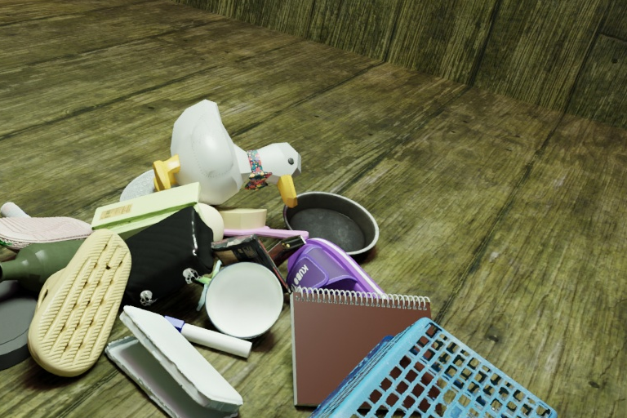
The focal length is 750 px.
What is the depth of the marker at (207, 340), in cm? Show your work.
Opposite edges: (164, 317), (251, 345)
Physical size parallel to the image plane ≈ 13.5 cm
Size in the image = √((251 − 164)² + (345 − 317)²) = 91 px
Distance from the camera = focal length × physical size / size in the image = 750 × 13.5 / 91 = 111.3 cm
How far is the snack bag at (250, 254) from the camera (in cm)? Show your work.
Opposite edges: (212, 250), (284, 279)
Physical size parallel to the image plane ≈ 12.1 cm
Size in the image = √((284 − 212)² + (279 − 250)²) = 78 px
Distance from the camera = focal length × physical size / size in the image = 750 × 12.1 / 78 = 116.3 cm
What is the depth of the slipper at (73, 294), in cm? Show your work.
Opposite edges: (107, 229), (52, 374)
Physical size parallel to the image plane ≈ 21.9 cm
Size in the image = √((107 − 52)² + (374 − 229)²) = 155 px
Distance from the camera = focal length × physical size / size in the image = 750 × 21.9 / 155 = 106.0 cm
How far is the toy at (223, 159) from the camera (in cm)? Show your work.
Opposite edges: (153, 163), (301, 163)
Physical size parallel to the image plane ≈ 26.7 cm
Size in the image = 301 − 153 = 148 px
Distance from the camera = focal length × physical size / size in the image = 750 × 26.7 / 148 = 135.3 cm
